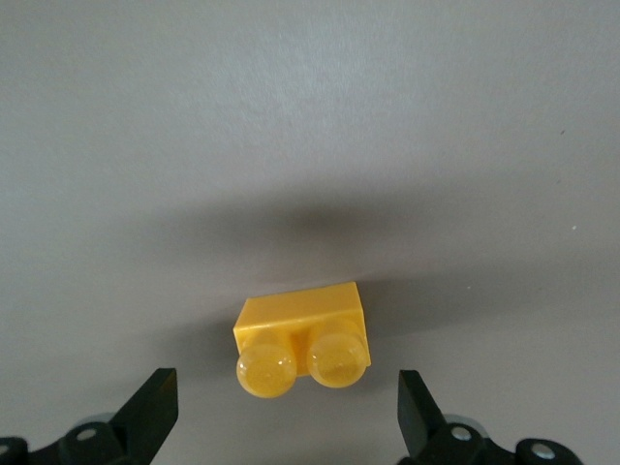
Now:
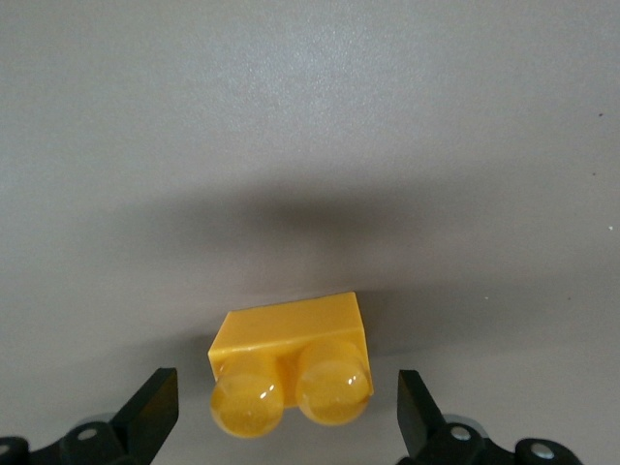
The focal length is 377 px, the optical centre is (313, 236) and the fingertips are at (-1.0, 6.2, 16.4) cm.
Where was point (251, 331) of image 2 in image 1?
[268, 313]
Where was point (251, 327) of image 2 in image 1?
[268, 310]
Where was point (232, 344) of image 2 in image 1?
[252, 322]
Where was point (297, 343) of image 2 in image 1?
[307, 321]
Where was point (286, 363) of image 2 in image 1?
[298, 339]
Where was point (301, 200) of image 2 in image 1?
[310, 203]
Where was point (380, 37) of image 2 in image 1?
[376, 67]
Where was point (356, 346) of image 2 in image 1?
[356, 324]
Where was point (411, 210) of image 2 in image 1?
[403, 212]
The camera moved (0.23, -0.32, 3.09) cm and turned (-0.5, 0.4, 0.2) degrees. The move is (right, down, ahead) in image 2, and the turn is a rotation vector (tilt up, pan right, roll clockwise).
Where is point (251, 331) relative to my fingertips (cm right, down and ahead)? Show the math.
Same point in image 1: (268, 313)
Lens distortion: small
Corrected for the turn = (268, 313) rotated by (0.5, -0.4, -0.2) degrees = (266, 310)
Disparity in y = 310 − 331 = -21 px
Pixels from centre = 310 − 236 = 74 px
Depth = (focal length × move down − pixels from centre × move ahead) / disparity = (377 × (-0.32) − 74 × 3.09) / (-21) = (-120.64 − 228.66) / (-21) = -349.3 / (-21) = 16.6 cm
Right of the camera = (x − centre x) × depth / focal length = (251 − 313) × 16.6 / 377 = -2.7 cm
Down from the camera = (y − centre y) × depth / focal length = (331 − 236) × 16.6 / 377 = 4.2 cm
From the fingertips = (right, down, depth) − fingertips = (-2.7, 4.2, 16.6) − (-1.0, 6.2, 16.4) = (-1.7, -2.0, 0.2) cm
Between the fingers? no
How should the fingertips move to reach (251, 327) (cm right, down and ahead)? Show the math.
Same point in image 1: (268, 310)
Lens distortion: small
Corrected for the turn = (268, 310) rotated by (0.5, -0.4, -0.2) degrees = (266, 307)
Disparity in y = 307 − 327 = -20 px
Pixels from centre = 307 − 236 = 71 px
Depth = (focal length × move down − pixels from centre × move ahead) / disparity = (377 × (-0.32) − 71 × 3.09) / (-20) = (-120.64 − 219.39) / (-20) = -340.03 / (-20) = 17.0 cm
Right of the camera = (x − centre x) × depth / focal length = (251 − 313) × 17.0 / 377 = -2.8 cm
Down from the camera = (y − centre y) × depth / focal length = (327 − 236) × 17.0 / 377 = 4.1 cm
From the fingertips = (right, down, depth) − fingertips = (-2.8, 4.1, 17.0) − (-1.0, 6.2, 16.4) = (-1.8, -2.1, 0.6) cm
Between the fingers? no
